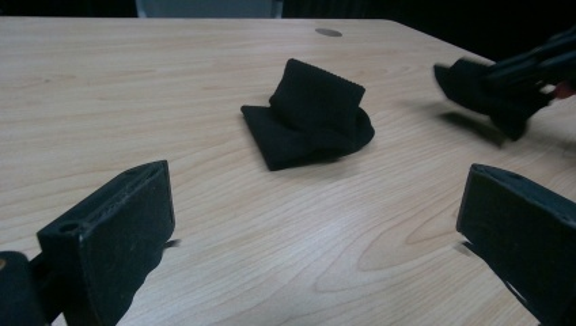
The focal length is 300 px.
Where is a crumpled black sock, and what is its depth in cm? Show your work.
Pixel: (309, 122)
Opposite edges: (247, 124), (362, 97)
Apparent size = √((362 - 247)² + (124 - 97)²) = 118 px
Real size ≈ 9.7 cm
Depth = focal length · real size / apparent size = 300 · 9.7 / 118 = 24.7 cm
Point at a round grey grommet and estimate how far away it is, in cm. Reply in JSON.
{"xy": [329, 33], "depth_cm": 52.9}
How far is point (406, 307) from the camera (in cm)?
14.2
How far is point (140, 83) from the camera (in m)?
0.283
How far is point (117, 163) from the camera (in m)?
0.193
